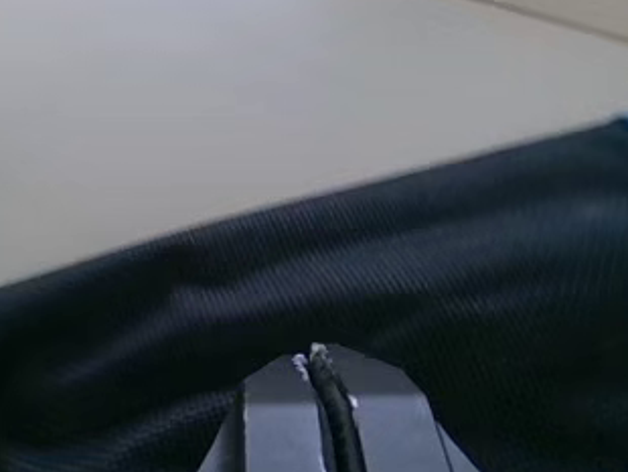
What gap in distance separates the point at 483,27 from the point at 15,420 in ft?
0.546

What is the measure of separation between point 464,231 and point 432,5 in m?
0.109

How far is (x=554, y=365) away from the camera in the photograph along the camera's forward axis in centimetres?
12.8

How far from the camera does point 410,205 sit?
15.9 centimetres

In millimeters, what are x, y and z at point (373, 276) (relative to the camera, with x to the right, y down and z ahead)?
(10, 7, 143)

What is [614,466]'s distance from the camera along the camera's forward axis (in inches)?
4.49

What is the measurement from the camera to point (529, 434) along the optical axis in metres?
0.119

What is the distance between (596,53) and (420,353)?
0.122m

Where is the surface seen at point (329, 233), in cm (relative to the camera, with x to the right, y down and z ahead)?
(0.3, 0.0, 15.4)

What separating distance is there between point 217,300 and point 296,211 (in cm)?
2.9

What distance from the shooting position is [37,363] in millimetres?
128

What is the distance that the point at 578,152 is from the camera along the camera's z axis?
0.170 metres

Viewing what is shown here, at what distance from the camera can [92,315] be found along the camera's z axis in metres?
0.137

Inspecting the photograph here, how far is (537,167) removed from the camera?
166mm

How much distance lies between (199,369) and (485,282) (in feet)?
0.169

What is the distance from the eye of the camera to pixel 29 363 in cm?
12.8

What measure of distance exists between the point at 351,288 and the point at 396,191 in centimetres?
3.0

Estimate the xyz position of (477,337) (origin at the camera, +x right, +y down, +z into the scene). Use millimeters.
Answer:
(26, 17, 132)

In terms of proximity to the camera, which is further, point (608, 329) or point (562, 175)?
point (562, 175)
